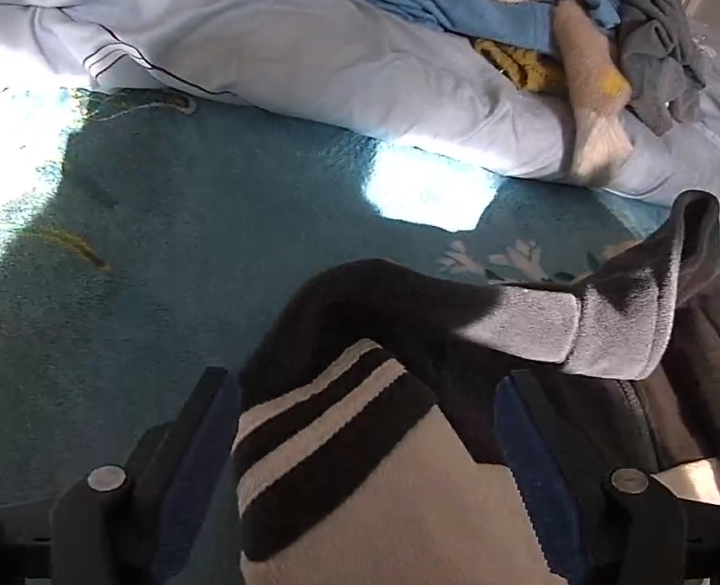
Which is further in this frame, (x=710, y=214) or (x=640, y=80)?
(x=640, y=80)

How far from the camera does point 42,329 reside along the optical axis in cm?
22.5

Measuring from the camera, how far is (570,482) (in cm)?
7.8

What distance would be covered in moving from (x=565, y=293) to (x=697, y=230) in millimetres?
129

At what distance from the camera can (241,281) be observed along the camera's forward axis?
0.907 ft

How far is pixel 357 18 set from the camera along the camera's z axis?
349mm

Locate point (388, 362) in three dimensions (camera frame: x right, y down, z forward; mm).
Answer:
(12, 29, 212)

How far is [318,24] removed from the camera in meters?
0.331

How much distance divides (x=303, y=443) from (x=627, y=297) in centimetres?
17.5

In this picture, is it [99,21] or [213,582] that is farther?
[99,21]

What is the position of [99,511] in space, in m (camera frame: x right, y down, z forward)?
(-0.040, 0.035, 0.069)

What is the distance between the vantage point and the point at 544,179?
0.401 metres

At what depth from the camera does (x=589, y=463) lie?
82mm

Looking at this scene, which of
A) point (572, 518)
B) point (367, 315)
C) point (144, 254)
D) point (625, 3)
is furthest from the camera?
point (625, 3)

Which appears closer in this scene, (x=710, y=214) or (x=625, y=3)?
(x=710, y=214)

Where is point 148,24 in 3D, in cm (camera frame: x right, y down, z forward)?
(-14.5, -17.9, 29.6)

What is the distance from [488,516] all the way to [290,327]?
0.346ft

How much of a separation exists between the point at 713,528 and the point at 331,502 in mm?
122

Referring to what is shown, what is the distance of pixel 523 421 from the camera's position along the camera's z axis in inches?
3.87

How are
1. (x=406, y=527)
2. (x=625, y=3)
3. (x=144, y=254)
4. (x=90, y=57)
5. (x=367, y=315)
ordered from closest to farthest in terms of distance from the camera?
1. (x=406, y=527)
2. (x=367, y=315)
3. (x=144, y=254)
4. (x=90, y=57)
5. (x=625, y=3)

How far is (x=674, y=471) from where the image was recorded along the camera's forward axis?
0.241 m

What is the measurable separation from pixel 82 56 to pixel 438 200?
0.280 m

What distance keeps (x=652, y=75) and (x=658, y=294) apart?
0.906ft
